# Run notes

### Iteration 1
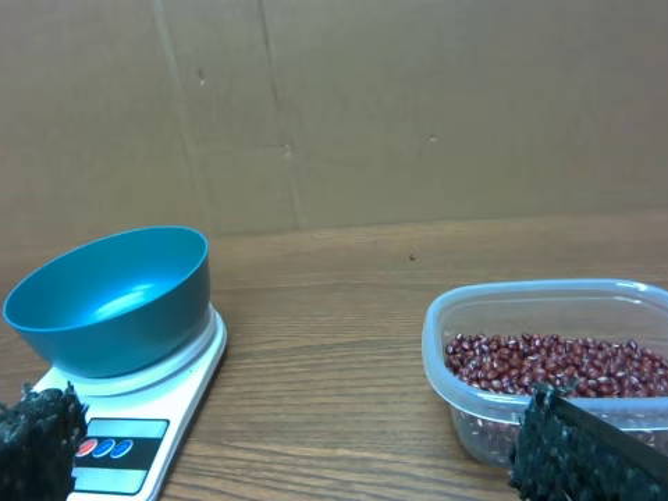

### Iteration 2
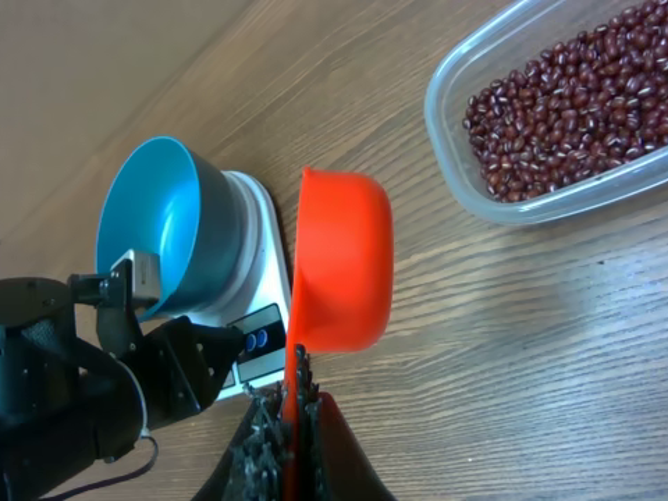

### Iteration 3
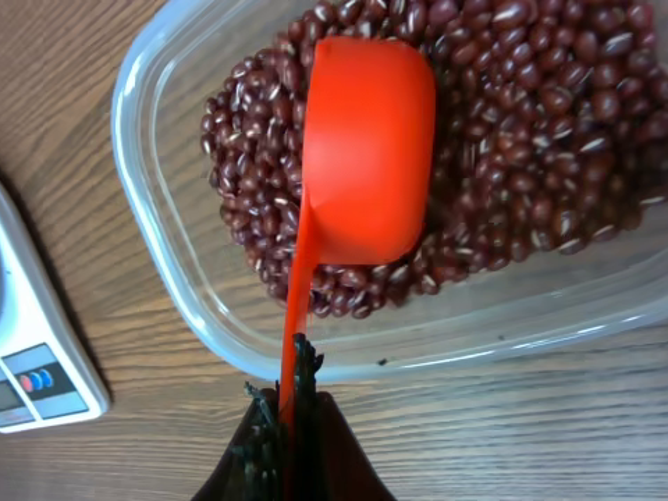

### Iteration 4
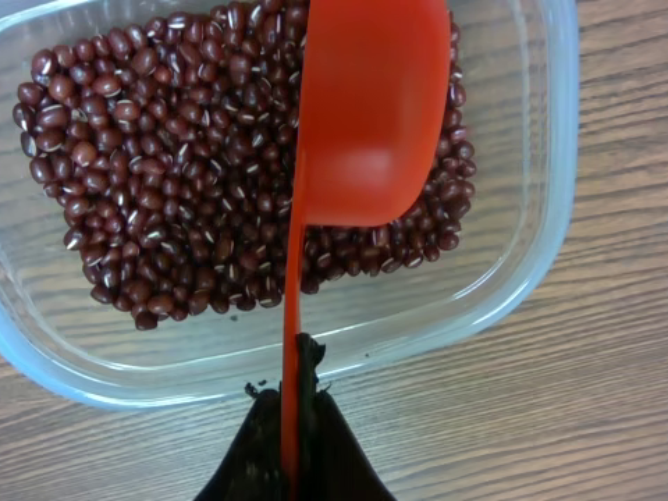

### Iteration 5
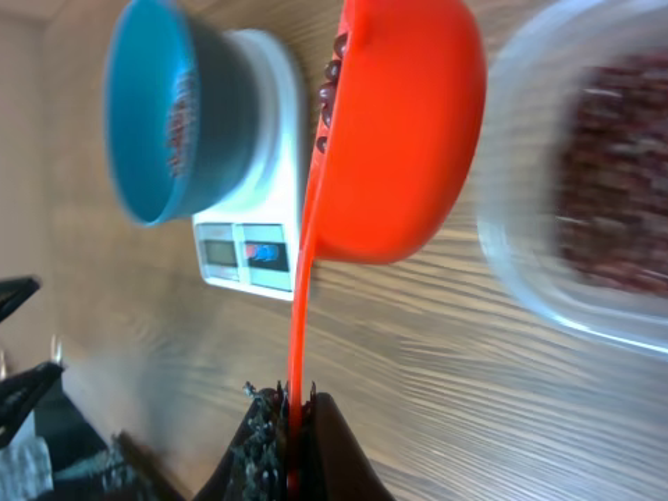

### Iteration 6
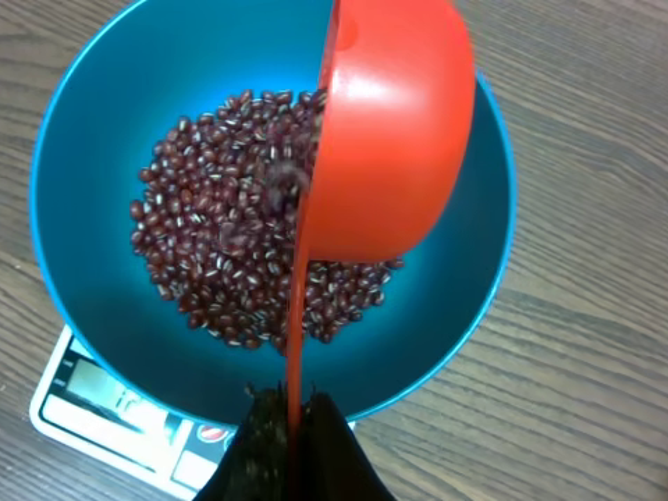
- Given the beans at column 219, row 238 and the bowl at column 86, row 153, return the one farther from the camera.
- Depth comparison of the beans at column 219, row 238 and the bowl at column 86, row 153: the farther is the beans.
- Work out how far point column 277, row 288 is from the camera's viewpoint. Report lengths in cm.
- Point column 277, row 288 lies at roughly 19.9 cm from the camera.
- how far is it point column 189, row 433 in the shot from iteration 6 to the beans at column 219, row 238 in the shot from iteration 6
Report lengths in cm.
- Point column 189, row 433 in the shot from iteration 6 and the beans at column 219, row 238 in the shot from iteration 6 are 10.1 cm apart.
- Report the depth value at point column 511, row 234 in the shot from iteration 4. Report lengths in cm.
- The camera is separated from point column 511, row 234 in the shot from iteration 4 by 21.0 cm.
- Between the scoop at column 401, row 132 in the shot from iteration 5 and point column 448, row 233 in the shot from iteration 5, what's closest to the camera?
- Comparing the scoop at column 401, row 132 in the shot from iteration 5 with point column 448, row 233 in the shot from iteration 5, the nearer to the camera is the scoop at column 401, row 132 in the shot from iteration 5.
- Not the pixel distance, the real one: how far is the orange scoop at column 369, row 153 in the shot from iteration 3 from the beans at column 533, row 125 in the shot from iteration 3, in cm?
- The vector from the orange scoop at column 369, row 153 in the shot from iteration 3 to the beans at column 533, row 125 in the shot from iteration 3 has a length of 4.7 cm.
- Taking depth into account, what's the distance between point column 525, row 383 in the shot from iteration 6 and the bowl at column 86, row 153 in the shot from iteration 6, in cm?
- The distance of point column 525, row 383 in the shot from iteration 6 from the bowl at column 86, row 153 in the shot from iteration 6 is about 24.8 cm.
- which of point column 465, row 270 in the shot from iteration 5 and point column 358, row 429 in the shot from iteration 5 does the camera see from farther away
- Of point column 465, row 270 in the shot from iteration 5 and point column 358, row 429 in the shot from iteration 5, the more distant from the viewpoint is point column 358, row 429 in the shot from iteration 5.
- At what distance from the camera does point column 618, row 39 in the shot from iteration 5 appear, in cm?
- Point column 618, row 39 in the shot from iteration 5 lies at roughly 16.3 cm from the camera.
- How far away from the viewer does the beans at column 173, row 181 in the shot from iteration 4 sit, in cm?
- The photo places the beans at column 173, row 181 in the shot from iteration 4 at a depth of 14.5 cm.
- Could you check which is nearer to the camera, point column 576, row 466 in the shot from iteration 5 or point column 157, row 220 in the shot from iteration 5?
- Weighing point column 576, row 466 in the shot from iteration 5 against point column 157, row 220 in the shot from iteration 5 for camera distance, the nearer is point column 576, row 466 in the shot from iteration 5.
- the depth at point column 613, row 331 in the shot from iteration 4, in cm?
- Point column 613, row 331 in the shot from iteration 4 lies at roughly 24.4 cm from the camera.
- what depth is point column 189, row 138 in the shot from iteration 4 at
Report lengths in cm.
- Point column 189, row 138 in the shot from iteration 4 is at a depth of 14.4 cm.
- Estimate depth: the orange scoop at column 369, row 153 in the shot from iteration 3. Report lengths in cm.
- Relative to the camera, the orange scoop at column 369, row 153 in the shot from iteration 3 sits at a depth of 10.7 cm.
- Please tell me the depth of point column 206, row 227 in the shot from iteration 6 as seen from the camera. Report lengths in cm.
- The z-distance from the camera to point column 206, row 227 in the shot from iteration 6 is 19.8 cm.
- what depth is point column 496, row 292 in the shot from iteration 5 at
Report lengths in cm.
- The photo places point column 496, row 292 in the shot from iteration 5 at a depth of 25.4 cm.
